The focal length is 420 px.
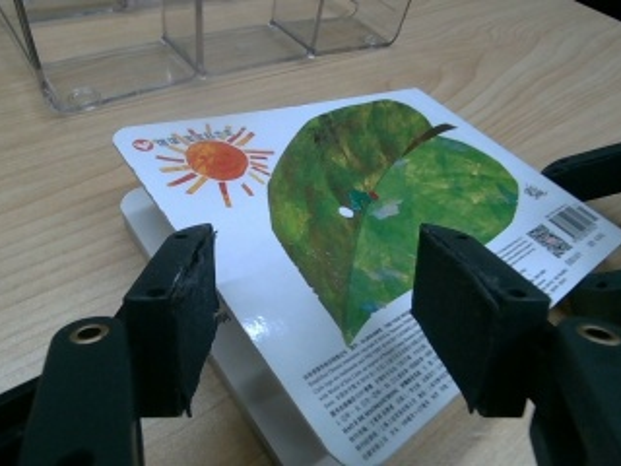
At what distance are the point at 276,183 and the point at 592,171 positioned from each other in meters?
0.16

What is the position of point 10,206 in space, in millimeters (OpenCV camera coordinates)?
(-121, -11, 160)

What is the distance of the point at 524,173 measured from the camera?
0.681ft

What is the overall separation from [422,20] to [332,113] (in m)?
0.22

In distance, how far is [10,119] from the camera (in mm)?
190

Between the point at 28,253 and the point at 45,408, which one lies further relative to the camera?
the point at 28,253

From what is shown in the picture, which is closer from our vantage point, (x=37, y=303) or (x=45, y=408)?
(x=45, y=408)

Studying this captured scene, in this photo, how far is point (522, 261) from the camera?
16.6cm

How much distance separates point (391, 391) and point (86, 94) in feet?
0.68

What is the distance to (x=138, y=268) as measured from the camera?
0.15m

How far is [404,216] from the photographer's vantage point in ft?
0.54

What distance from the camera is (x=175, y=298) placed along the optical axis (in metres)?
0.07

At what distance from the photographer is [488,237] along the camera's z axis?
16.9 centimetres

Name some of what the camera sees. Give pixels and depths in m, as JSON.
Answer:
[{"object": "big green leaf", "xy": [389, 199], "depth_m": 0.168}, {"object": "orange sun", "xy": [216, 158], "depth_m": 0.158}]

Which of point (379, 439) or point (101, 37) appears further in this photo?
point (101, 37)

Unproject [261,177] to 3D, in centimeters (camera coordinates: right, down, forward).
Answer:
(-1.9, -2.1, 15.7)

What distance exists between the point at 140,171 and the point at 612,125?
1.017ft

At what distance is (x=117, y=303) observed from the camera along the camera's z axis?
0.14 m
